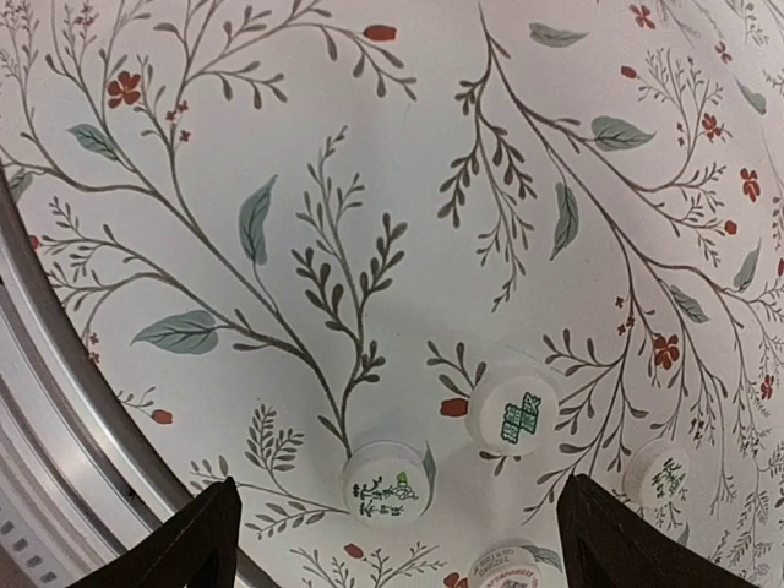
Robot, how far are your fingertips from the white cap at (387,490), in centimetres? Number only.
3.5
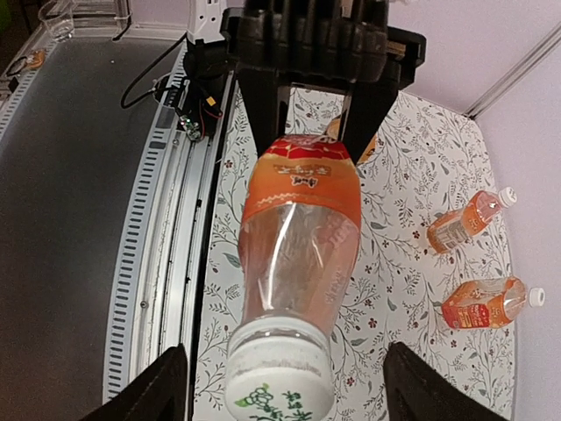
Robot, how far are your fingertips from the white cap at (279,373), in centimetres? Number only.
3.6
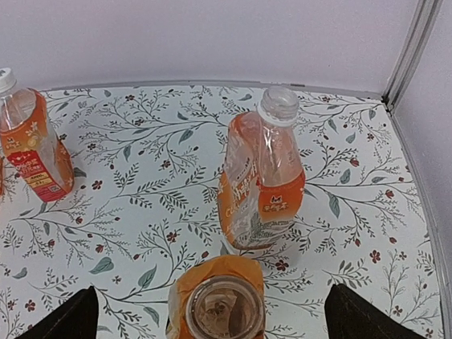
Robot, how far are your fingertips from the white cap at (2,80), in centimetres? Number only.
30.7
